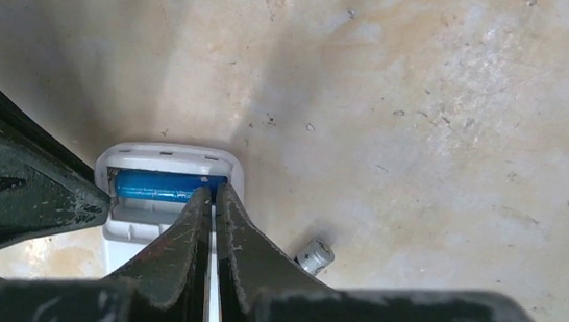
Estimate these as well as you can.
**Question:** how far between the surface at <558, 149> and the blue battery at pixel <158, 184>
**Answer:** 12.9cm

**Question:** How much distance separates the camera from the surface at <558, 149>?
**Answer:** 14.9cm

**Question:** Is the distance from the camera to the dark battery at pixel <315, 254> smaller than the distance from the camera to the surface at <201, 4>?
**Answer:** no

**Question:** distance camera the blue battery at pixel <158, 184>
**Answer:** 15.6cm

